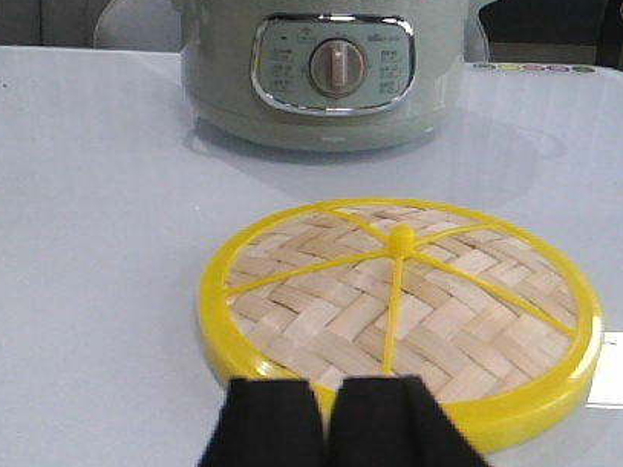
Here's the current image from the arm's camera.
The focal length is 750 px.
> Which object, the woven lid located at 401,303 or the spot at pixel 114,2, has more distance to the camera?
the spot at pixel 114,2
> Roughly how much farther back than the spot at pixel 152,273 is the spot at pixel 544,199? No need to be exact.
about 11 cm
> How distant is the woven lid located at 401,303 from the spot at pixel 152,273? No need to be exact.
about 17 cm
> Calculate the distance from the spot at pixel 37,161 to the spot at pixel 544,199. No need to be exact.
about 39 cm
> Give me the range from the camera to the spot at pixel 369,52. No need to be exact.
about 55 cm
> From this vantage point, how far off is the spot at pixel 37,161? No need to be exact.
about 60 cm
